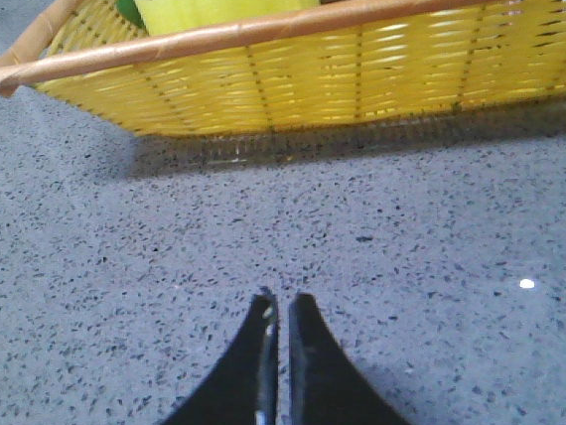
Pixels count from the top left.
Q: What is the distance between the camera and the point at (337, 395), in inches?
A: Depth: 2.9in.
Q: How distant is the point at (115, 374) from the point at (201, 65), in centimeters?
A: My estimate is 12.1cm.
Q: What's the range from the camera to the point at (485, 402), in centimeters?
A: About 13.4cm.
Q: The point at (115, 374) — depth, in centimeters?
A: The point at (115, 374) sits about 15.7cm away.
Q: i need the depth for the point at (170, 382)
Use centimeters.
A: It's about 15.2cm away.
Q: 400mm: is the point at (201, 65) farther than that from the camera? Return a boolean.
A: false
